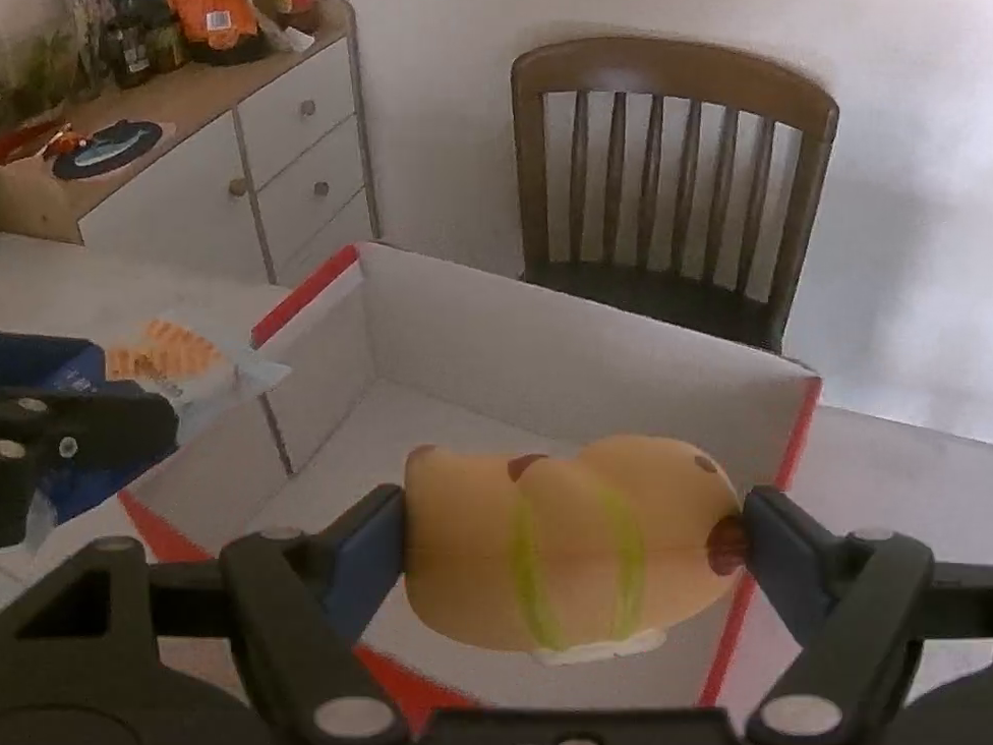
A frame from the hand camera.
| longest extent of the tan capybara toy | 6.0 centimetres |
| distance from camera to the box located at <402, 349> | 47.0 centimetres |
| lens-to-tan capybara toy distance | 12.4 centimetres |
